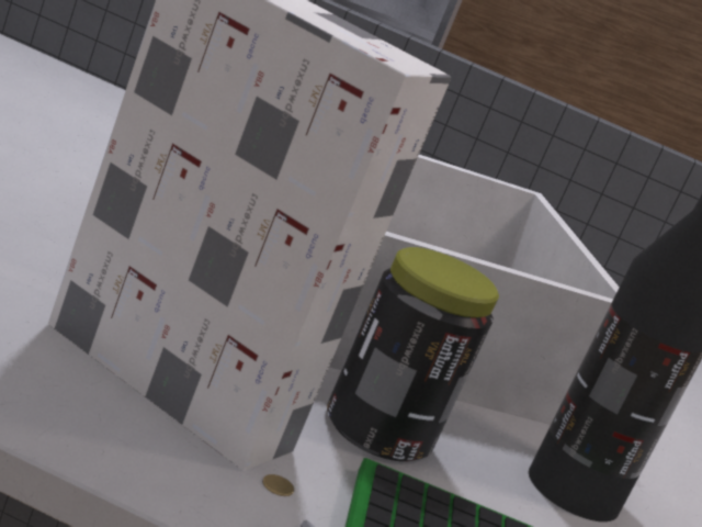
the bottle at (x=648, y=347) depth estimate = 94 cm
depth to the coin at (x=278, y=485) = 86 cm
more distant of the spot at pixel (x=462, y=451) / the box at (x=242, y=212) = The spot at pixel (x=462, y=451)
